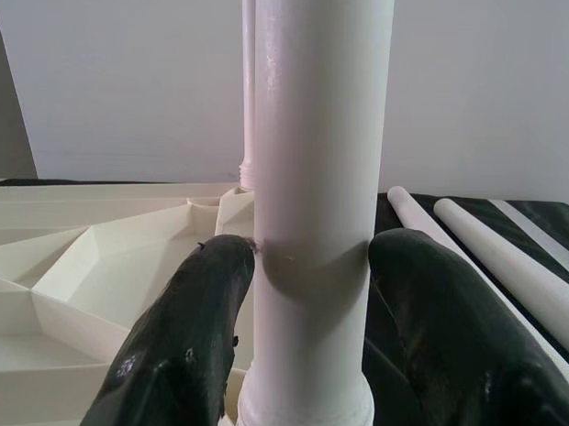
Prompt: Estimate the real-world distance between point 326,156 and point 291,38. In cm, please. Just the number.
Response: 2.8

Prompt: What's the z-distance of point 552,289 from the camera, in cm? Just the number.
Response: 34.5

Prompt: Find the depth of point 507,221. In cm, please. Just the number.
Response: 51.7

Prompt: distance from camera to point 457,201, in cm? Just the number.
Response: 55.7

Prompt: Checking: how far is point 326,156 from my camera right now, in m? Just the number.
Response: 0.089

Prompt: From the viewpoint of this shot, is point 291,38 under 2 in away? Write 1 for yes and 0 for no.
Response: 0

